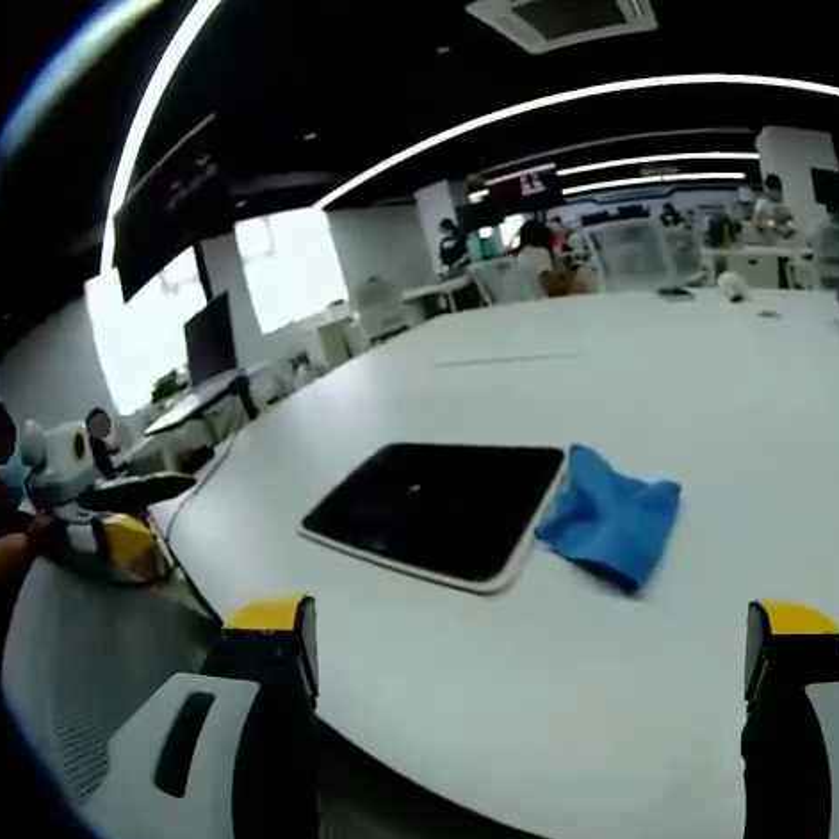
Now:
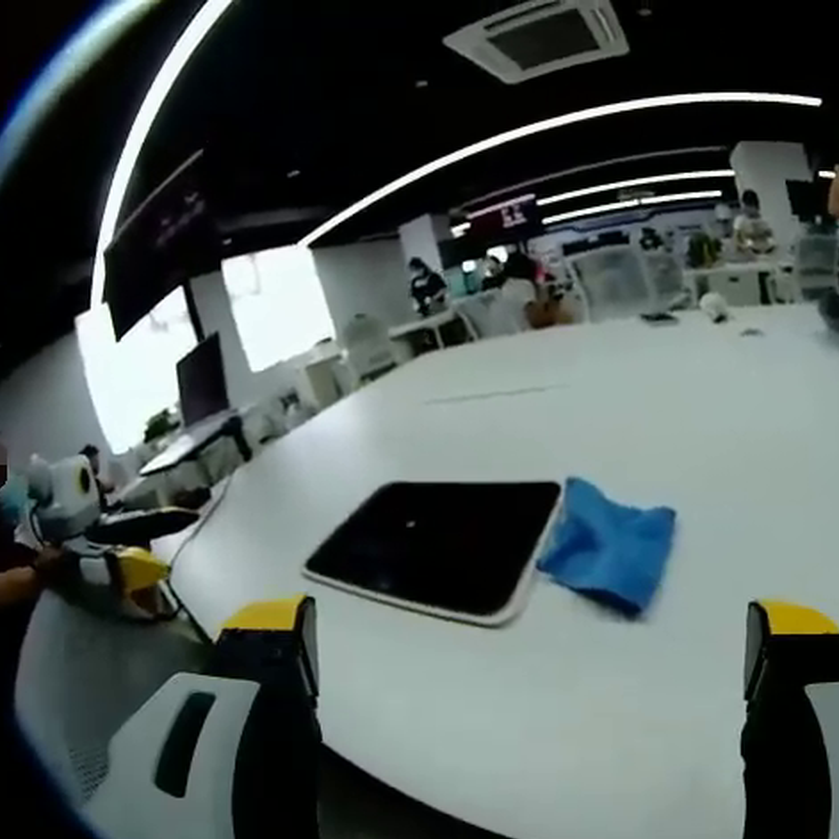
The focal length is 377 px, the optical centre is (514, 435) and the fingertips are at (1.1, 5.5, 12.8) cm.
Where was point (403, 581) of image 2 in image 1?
[400, 543]
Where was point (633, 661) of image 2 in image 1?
[630, 641]
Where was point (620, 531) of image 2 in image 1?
[624, 504]
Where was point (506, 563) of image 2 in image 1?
[505, 530]
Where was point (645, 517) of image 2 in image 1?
[650, 490]
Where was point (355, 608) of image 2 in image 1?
[352, 571]
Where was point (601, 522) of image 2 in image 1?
[604, 494]
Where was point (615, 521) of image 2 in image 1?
[619, 493]
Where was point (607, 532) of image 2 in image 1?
[610, 504]
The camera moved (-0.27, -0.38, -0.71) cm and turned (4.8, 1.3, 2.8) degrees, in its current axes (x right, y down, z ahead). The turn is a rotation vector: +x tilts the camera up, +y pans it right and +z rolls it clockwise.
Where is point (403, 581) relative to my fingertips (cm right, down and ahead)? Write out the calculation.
In image 1: (400, 543)
Lens distortion: small
Corrected for the turn = (400, 543) rotated by (-4.8, -1.3, -2.8) degrees = (394, 585)
Shift in x = 394 - 403 = -9 px, too small to triangulate
Depth: about 27.1 cm
Right of the camera: about -8.7 cm
Down from the camera: about 11.4 cm
From the fingertips = (right, down, depth) - fingertips = (-8.7, 11.4, 27.1) - (1.1, 5.5, 12.8) = (-9.8, 5.9, 14.3) cm
Would the fingertips close on that exact spot? no
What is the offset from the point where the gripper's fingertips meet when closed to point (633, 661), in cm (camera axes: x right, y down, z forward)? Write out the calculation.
In image 1: (630, 641)
Lens distortion: too large to triangulate
Depth: about 17.1 cm
Right of the camera: about 6.4 cm
Down from the camera: about 12.3 cm
From the fingertips = (right, down, depth) - fingertips = (6.4, 12.3, 17.1) - (1.1, 5.5, 12.8) = (5.3, 6.8, 4.3) cm
Would the fingertips close on that exact spot? no
